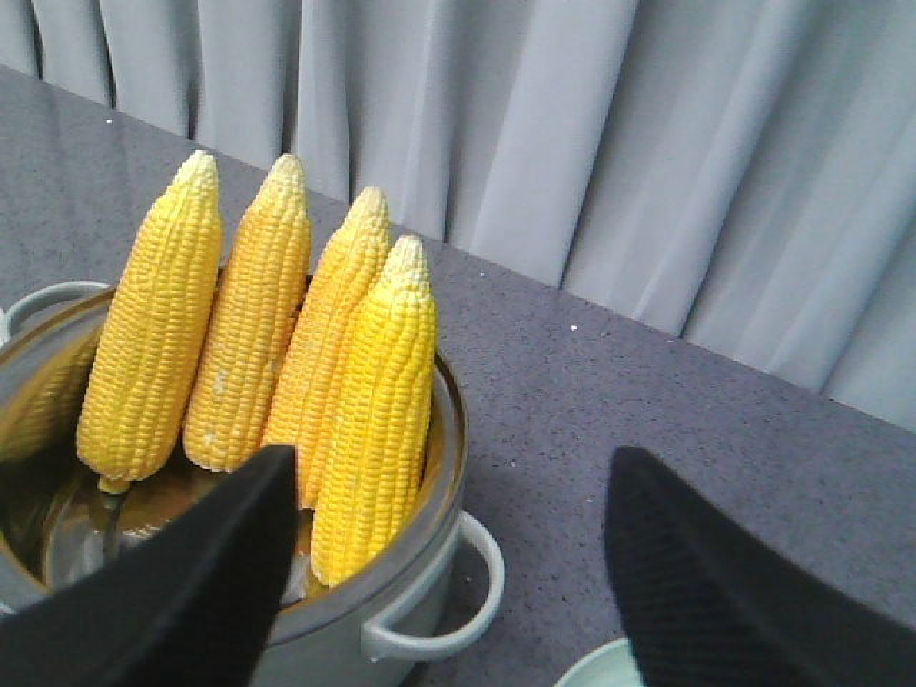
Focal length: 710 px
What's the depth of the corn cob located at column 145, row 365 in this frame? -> 370 millimetres.
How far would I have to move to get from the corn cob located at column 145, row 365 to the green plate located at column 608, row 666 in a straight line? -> 296 millimetres.
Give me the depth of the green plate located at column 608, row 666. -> 390 millimetres.
